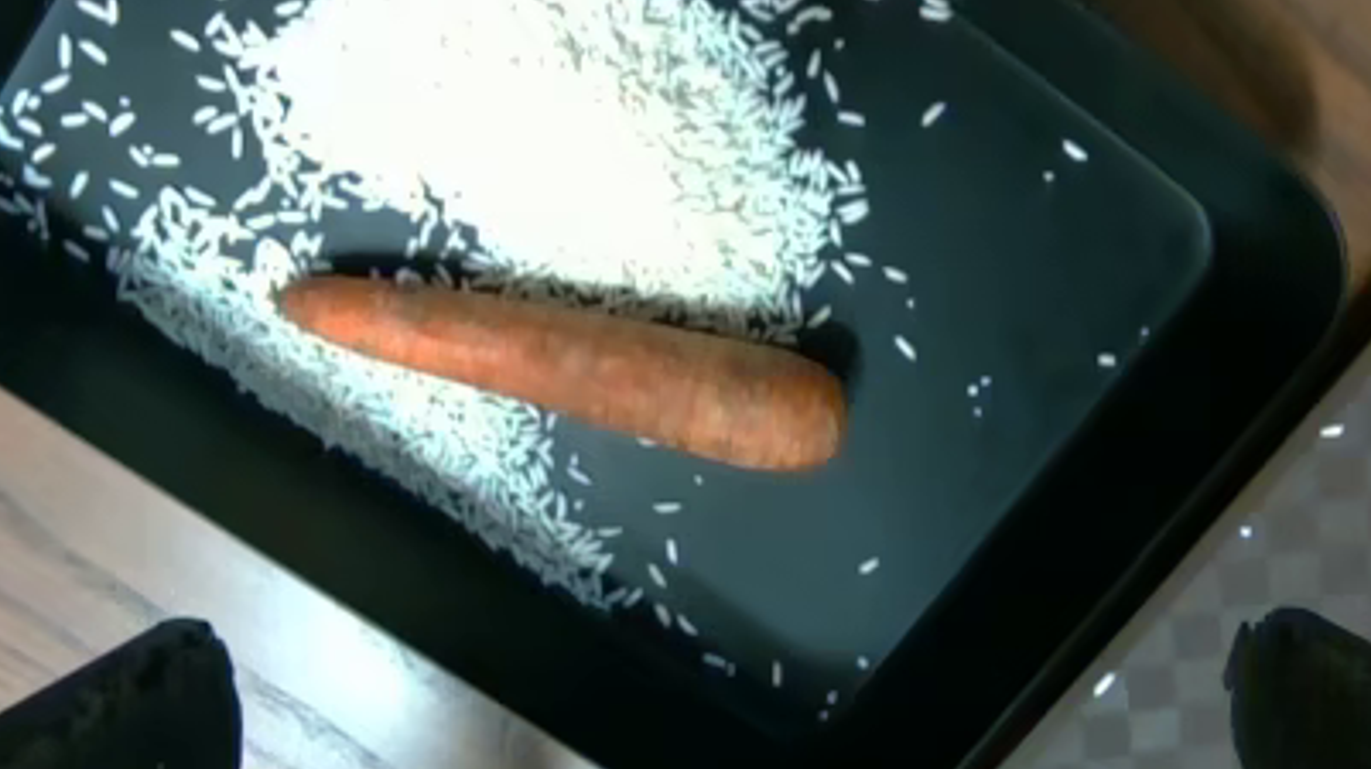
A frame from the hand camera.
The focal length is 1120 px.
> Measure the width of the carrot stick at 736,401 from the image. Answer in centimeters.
2.2 centimeters
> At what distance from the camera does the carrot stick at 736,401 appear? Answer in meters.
0.241 meters
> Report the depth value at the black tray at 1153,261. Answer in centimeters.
25.8 centimeters
